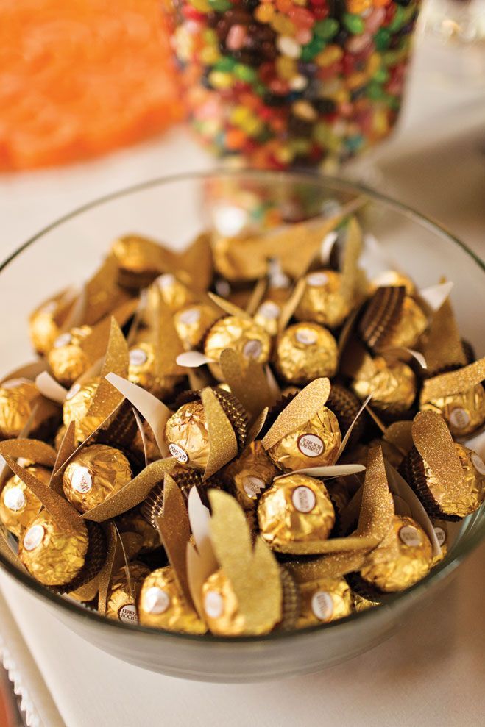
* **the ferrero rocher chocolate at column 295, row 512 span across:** 3 cm
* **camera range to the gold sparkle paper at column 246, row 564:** 38 cm
